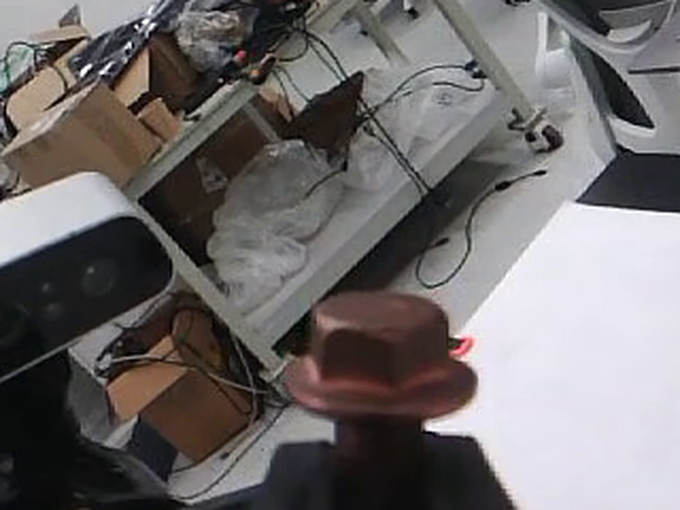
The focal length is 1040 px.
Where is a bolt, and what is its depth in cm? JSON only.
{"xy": [379, 372], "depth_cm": 10.0}
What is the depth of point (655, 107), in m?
1.239
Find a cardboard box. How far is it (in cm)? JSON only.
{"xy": [88, 132], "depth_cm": 200.9}
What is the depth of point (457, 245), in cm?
225.8
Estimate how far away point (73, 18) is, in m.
3.013
